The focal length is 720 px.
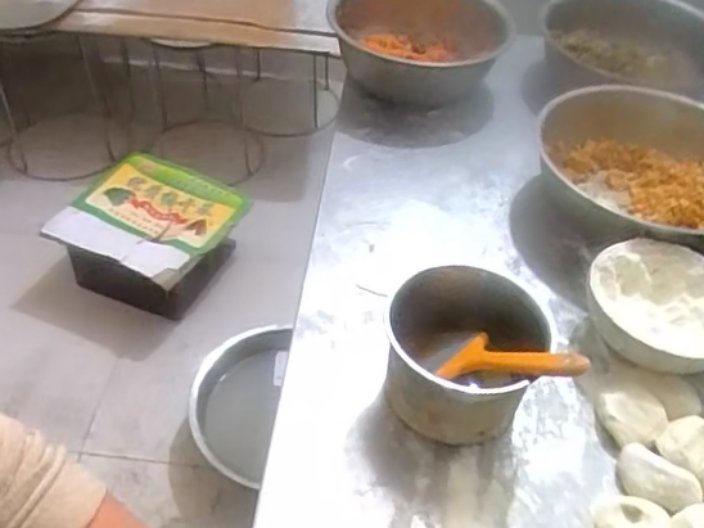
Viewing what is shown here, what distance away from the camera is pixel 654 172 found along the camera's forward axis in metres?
0.858

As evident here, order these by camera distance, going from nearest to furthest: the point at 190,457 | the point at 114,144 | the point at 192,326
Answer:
the point at 190,457
the point at 192,326
the point at 114,144

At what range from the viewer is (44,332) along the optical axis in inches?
63.25

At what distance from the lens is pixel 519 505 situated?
1.857 feet

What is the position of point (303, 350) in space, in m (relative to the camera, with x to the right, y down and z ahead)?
(-0.045, 0.080, 0.670)

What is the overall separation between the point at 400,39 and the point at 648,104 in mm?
351

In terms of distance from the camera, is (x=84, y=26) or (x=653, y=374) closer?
(x=653, y=374)

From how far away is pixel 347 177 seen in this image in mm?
845

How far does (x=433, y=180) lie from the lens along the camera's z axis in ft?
2.813

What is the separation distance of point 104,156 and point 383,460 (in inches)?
61.59

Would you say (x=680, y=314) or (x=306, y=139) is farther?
(x=306, y=139)

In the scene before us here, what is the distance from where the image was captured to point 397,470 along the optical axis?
58.1 cm

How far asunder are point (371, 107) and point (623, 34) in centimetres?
39.0

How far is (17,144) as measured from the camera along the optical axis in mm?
1908

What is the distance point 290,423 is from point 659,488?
29.3 cm

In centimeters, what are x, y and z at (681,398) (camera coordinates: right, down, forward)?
(28.4, 11.6, 63.0)

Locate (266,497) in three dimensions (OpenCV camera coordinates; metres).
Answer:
(-0.065, 0.177, 0.544)

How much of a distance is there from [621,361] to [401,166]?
35.1cm

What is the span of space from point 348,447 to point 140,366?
1.069 m

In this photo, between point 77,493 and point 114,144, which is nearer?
point 77,493

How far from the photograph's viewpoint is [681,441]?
58.8 cm

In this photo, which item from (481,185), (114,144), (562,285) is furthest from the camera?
(114,144)

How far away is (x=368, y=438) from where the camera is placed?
600mm
